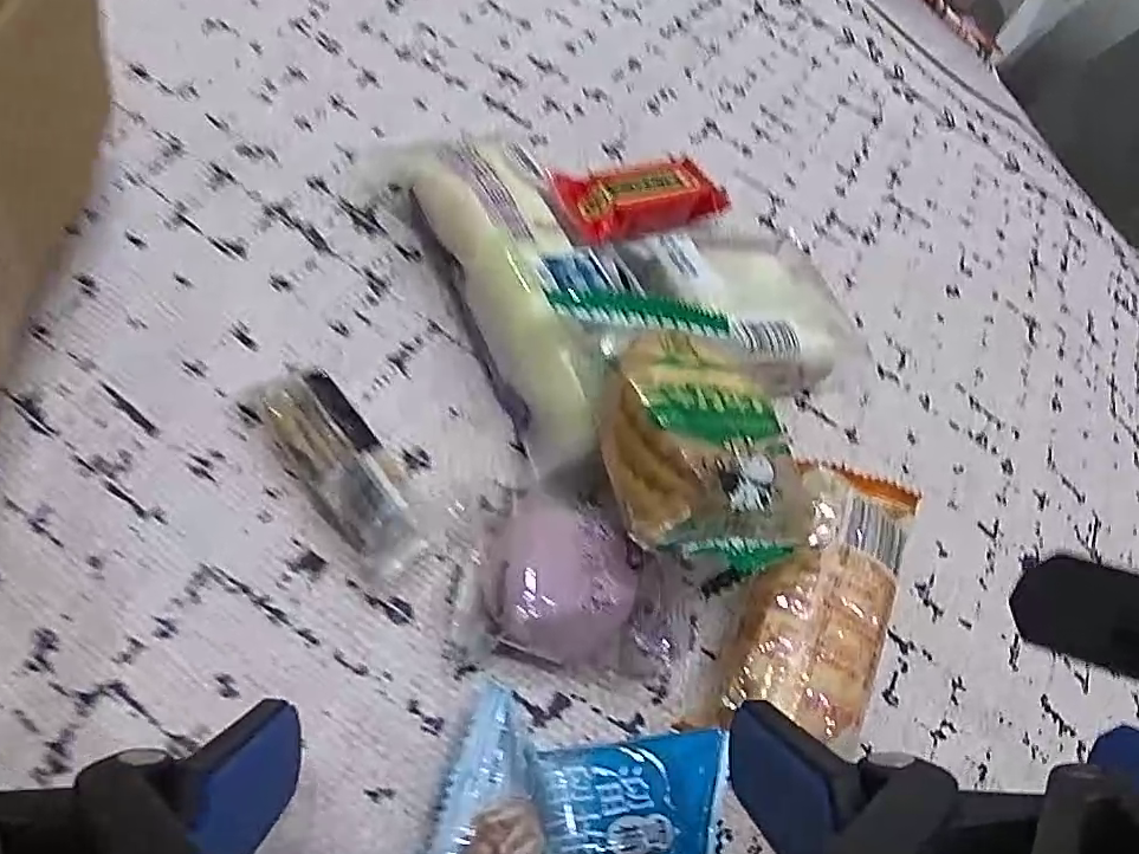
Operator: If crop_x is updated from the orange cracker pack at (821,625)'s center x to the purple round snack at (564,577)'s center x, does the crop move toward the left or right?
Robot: left
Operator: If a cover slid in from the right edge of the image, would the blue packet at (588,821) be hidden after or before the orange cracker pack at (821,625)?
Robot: after
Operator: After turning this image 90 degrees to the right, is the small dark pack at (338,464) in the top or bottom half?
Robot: top
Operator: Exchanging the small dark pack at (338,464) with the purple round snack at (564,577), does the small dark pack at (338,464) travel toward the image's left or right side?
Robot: right
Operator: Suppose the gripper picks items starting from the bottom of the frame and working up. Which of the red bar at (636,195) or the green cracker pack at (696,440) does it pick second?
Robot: the red bar
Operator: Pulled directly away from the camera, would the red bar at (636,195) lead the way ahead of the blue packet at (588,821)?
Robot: yes
